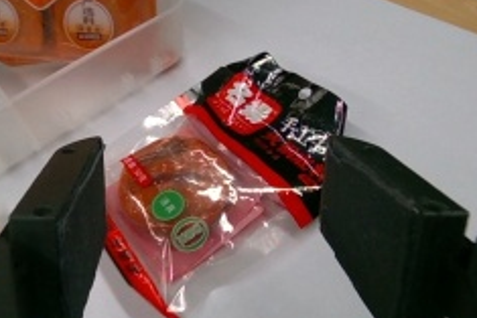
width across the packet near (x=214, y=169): 5.9 in
